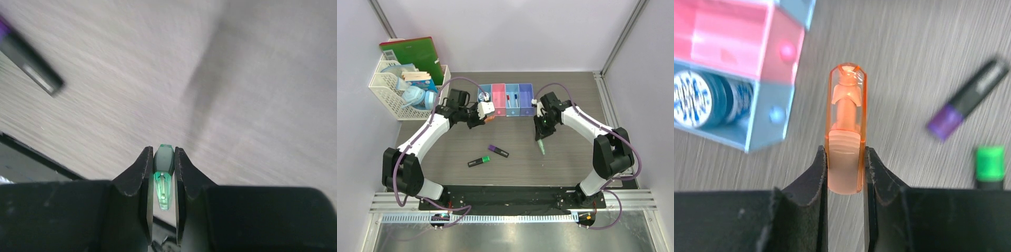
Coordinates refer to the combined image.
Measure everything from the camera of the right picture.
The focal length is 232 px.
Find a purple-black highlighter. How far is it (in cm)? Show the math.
Position in the image: (967, 98)
Edge pixels: (933, 134), (1004, 59)
Size in pixels = √((1004 − 933)² + (134 − 59)²) = 103 px
True size ≈ 11.2 cm
Depth = focal length × true size ÷ size in pixels = 232 × 11.2 ÷ 103 = 25.2 cm
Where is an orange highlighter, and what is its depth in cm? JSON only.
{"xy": [845, 117], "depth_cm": 12.7}
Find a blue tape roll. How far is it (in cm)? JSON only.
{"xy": [693, 96], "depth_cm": 24.6}
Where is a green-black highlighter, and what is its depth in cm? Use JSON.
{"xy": [989, 165], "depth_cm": 24.5}
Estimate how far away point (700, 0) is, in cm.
25.9
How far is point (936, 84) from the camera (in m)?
0.27
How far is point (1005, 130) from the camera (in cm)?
25.5
